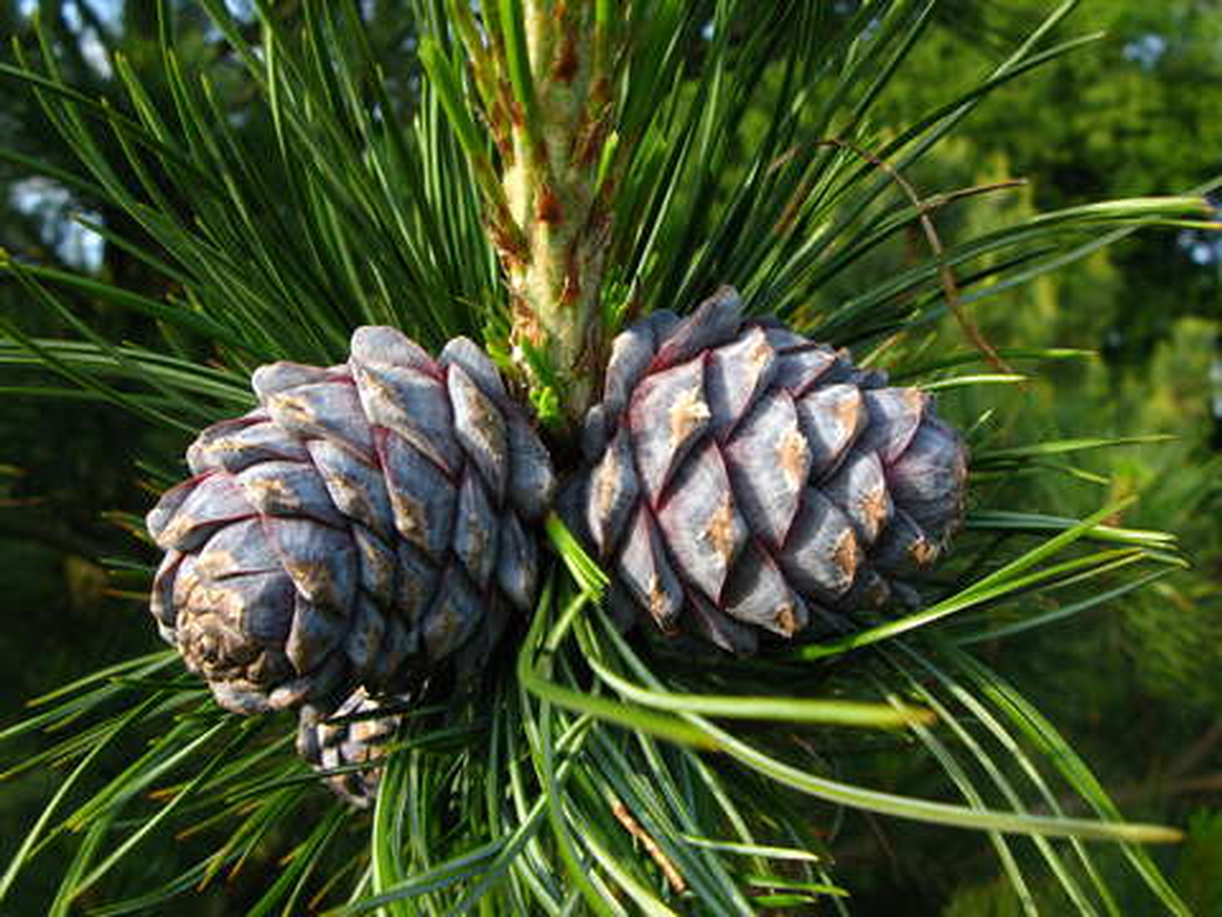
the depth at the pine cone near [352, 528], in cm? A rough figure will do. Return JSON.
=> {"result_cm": 23}
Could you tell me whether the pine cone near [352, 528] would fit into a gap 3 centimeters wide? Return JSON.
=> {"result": false}
